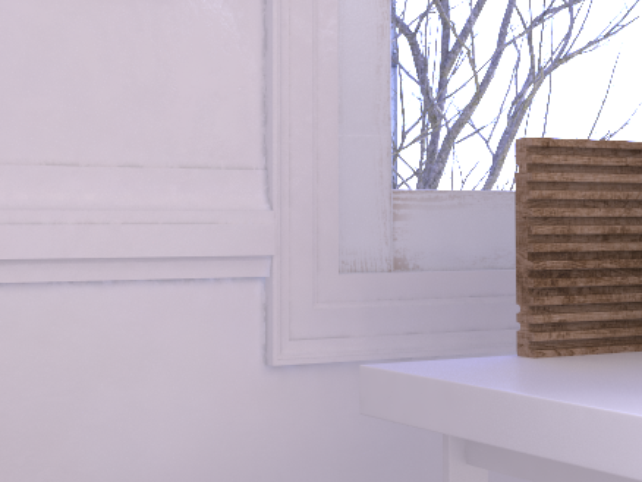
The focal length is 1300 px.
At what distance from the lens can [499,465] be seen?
1306 mm

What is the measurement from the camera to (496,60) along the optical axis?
376 centimetres

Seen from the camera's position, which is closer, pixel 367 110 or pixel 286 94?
pixel 286 94

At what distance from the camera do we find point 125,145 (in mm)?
1497

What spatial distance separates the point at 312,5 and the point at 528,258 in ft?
1.45

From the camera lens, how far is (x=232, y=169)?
1573 millimetres

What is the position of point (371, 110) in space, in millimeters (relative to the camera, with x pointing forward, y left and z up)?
(1725, -67, 173)

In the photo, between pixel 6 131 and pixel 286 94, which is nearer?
pixel 6 131

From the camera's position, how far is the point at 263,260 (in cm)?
158

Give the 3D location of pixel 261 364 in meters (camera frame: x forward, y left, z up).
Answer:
(1.60, 0.07, -0.15)

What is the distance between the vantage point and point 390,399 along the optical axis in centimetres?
129

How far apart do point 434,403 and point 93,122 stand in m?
0.52

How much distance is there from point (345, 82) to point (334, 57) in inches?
2.4

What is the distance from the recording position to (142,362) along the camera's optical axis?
1513 mm

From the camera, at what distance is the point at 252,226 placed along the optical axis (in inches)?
61.5

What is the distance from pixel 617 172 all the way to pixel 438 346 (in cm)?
37

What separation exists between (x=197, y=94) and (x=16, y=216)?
275 mm

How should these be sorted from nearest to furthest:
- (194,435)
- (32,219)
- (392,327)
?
(32,219)
(194,435)
(392,327)

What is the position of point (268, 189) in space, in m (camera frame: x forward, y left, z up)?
(1.59, 0.06, 0.06)

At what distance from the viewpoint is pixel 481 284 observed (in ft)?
5.84

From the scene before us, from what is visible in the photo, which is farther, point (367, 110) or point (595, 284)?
point (367, 110)

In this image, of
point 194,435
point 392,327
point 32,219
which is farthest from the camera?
point 392,327

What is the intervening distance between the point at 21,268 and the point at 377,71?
572mm
